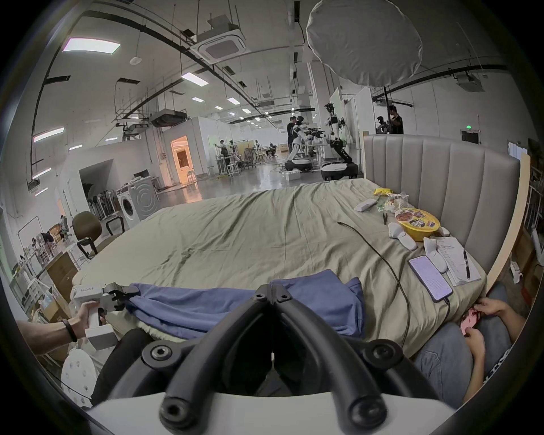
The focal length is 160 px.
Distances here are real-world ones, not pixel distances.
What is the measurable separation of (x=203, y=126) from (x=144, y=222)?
22.394 feet

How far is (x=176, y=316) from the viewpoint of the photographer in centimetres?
30.7

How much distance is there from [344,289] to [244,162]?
262.52 inches

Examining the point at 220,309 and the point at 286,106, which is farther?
the point at 286,106

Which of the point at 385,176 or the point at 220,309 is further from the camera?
the point at 385,176

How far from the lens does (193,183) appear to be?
610.7 cm

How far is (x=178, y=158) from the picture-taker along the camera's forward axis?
6697 mm

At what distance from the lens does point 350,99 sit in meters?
2.81

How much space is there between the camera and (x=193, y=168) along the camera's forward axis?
263.58 inches

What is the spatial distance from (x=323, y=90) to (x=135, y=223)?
684.6cm

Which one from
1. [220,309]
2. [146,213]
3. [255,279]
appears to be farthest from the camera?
[146,213]

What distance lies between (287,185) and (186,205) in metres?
2.39

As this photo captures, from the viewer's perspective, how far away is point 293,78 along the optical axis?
539.3 centimetres

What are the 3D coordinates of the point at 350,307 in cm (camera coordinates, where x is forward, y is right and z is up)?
(26.8, 15.7, -18.2)

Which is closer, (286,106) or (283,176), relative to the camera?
(283,176)

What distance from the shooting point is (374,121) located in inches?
76.82

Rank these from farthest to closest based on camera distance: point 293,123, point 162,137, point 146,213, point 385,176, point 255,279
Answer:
point 162,137
point 293,123
point 146,213
point 385,176
point 255,279

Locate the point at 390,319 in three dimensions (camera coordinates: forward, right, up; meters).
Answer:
(0.229, 0.245, -0.212)

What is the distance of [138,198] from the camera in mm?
2145

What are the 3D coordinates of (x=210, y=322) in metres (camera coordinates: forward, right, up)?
(0.295, -0.138, -0.237)

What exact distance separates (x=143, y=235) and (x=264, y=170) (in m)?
5.09

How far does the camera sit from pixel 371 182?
1007mm

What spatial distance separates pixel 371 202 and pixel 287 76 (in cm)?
826.3
